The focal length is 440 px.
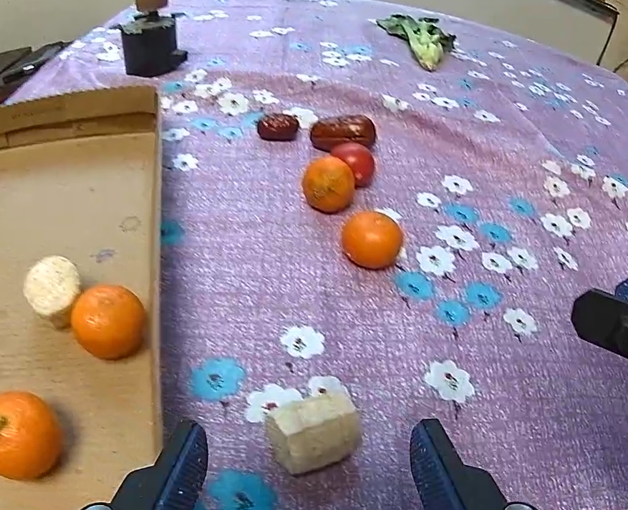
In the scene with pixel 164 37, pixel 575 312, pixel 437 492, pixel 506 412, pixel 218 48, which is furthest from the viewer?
pixel 218 48

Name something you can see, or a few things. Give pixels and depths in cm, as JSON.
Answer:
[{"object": "green leafy vegetable", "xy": [421, 37], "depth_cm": 49.7}, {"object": "tomato", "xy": [355, 162], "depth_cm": 27.9}, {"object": "cardboard tray", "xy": [44, 189], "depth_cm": 25.5}, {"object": "dark round holder", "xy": [149, 39], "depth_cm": 37.1}]

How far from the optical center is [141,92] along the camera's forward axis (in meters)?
0.300

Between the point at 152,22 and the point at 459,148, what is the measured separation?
0.315 meters

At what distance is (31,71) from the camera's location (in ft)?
3.526

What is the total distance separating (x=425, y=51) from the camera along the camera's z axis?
1.549 feet

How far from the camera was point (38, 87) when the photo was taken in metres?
0.370

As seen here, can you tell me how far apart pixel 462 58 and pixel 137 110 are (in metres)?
0.425

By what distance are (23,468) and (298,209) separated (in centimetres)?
20.5

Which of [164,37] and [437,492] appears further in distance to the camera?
[164,37]

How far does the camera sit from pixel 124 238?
234mm

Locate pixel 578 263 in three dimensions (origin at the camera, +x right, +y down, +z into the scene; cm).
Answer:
(18.5, 0.0, 27.1)

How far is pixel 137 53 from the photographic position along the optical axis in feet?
1.238

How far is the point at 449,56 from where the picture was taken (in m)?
0.523

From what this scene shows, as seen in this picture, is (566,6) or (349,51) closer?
(349,51)

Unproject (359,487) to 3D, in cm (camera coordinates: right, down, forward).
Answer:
(1.8, 9.1, 15.6)

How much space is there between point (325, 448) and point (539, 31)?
1.537 m

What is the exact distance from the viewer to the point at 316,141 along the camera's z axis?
1.032 ft
